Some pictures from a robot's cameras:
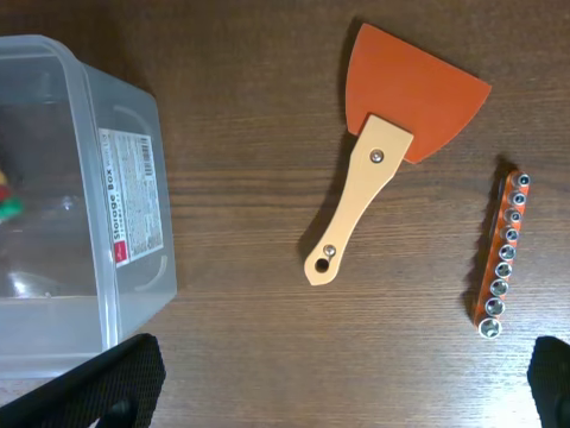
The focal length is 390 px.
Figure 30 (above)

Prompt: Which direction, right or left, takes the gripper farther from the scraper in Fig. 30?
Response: left

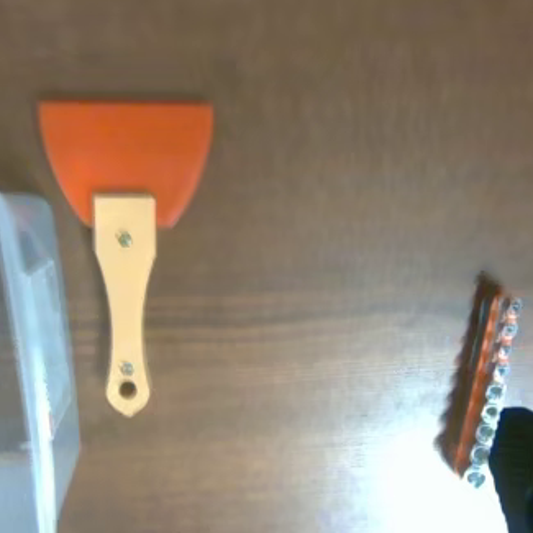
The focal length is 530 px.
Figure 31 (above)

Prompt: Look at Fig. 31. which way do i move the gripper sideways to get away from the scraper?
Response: right

